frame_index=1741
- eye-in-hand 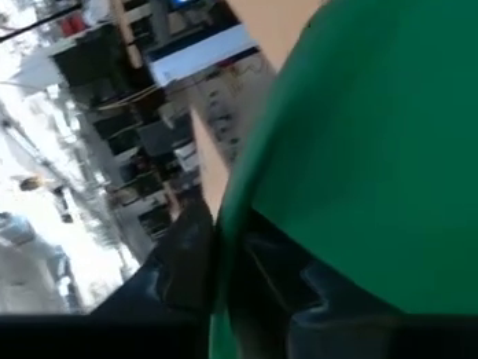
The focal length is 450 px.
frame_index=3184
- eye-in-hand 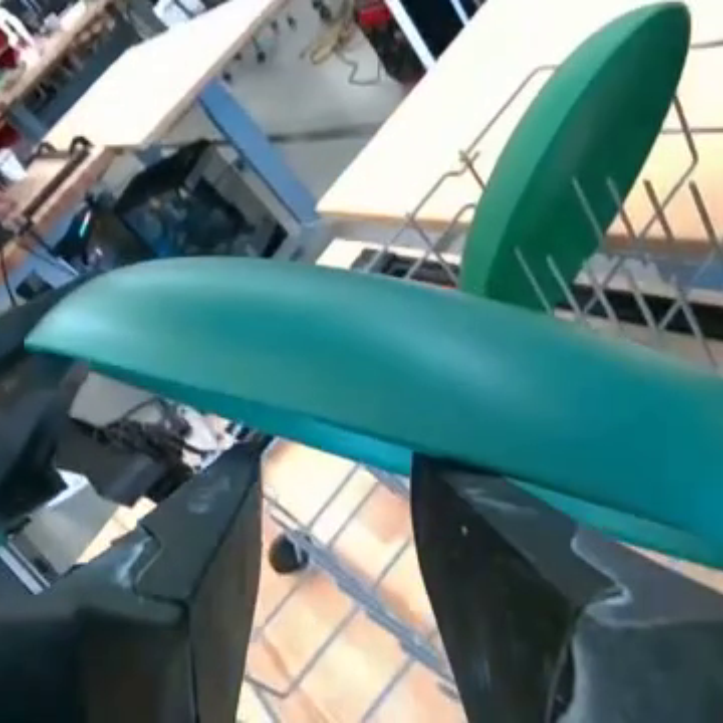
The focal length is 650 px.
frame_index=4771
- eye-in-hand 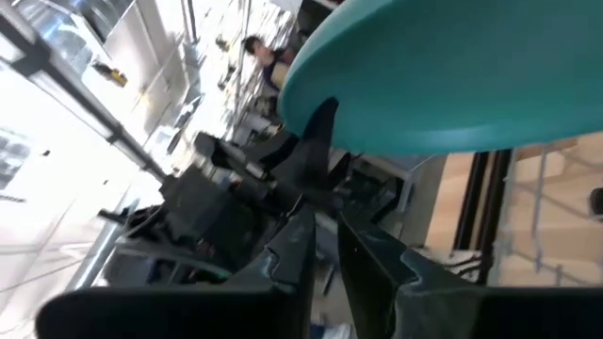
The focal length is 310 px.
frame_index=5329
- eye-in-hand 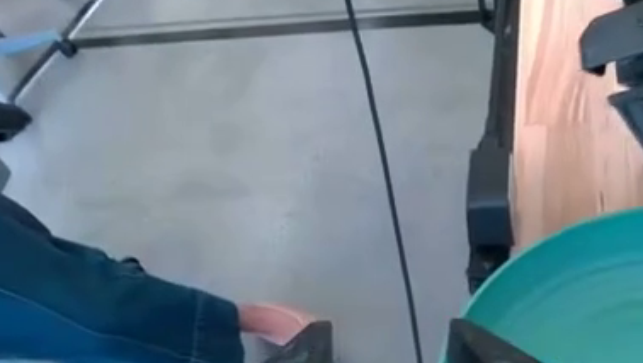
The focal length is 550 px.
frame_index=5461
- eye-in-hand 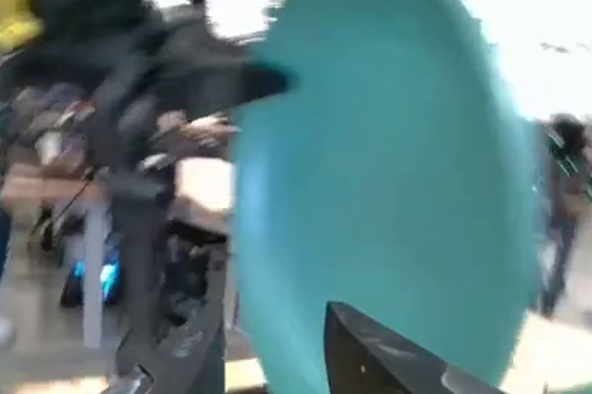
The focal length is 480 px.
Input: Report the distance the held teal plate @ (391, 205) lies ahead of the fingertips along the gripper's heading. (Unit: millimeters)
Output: Something like 122 mm.
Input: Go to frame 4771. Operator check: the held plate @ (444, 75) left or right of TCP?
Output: Right for the held plate @ (444, 75).
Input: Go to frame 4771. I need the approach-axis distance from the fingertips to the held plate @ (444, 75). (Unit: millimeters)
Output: Around 95 mm forward.
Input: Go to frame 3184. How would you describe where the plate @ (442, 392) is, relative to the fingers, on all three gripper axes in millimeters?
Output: Travel 14 mm right, 16 mm up and 7 mm back.
